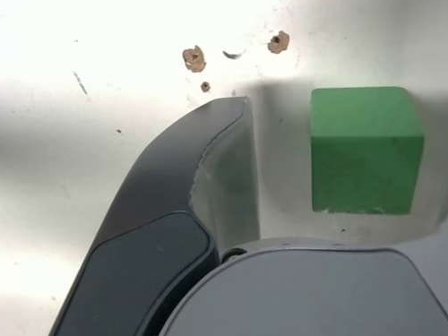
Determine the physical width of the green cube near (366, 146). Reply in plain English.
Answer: It's about 0.039 m across.
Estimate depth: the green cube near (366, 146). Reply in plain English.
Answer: 0.126 m or so.
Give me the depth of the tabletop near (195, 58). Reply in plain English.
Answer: About 0.162 m from the camera.
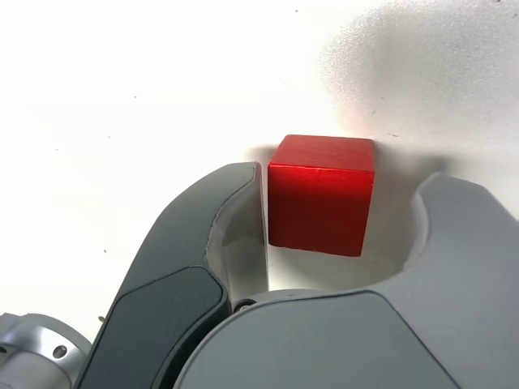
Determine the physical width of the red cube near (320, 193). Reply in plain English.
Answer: It's about 0.040 m across.
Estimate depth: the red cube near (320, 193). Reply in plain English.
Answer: 0.121 m or so.
